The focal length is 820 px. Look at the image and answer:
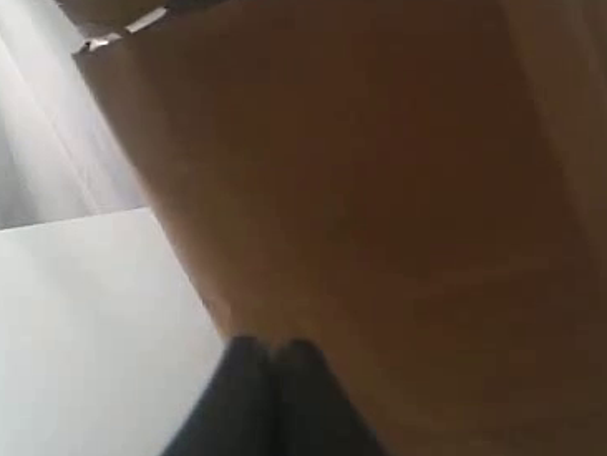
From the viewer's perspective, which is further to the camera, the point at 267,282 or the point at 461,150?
the point at 267,282

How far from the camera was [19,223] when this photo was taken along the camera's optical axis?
151.9cm

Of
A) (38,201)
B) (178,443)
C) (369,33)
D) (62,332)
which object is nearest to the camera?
(178,443)

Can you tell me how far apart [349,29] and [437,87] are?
0.118 ft

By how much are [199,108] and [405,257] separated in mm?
98

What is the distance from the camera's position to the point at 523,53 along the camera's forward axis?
27.1cm

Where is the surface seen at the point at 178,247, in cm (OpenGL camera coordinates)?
(-5.7, -0.9, -37.2)

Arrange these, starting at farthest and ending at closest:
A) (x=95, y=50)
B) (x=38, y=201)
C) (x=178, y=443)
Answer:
(x=38, y=201), (x=95, y=50), (x=178, y=443)

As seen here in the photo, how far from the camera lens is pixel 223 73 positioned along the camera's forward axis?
300 mm

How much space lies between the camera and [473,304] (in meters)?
0.322

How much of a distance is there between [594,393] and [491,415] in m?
0.044

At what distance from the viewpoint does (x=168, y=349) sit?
0.691m

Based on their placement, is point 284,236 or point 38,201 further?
point 38,201

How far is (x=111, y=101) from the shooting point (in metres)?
0.331

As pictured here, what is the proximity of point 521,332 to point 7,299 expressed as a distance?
79.5cm

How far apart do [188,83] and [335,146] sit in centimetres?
6.1

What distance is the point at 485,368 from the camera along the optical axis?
33.8cm

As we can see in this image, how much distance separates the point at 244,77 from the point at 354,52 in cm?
4.3

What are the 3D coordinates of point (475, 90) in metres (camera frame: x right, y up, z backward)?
(0.058, 0.047, -0.277)

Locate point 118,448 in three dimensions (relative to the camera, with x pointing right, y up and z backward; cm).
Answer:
(-13.1, -15.5, -58.4)

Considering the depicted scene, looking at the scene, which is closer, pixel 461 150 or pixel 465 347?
pixel 461 150

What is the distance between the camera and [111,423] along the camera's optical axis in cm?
61.8

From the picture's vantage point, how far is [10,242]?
121.8 centimetres
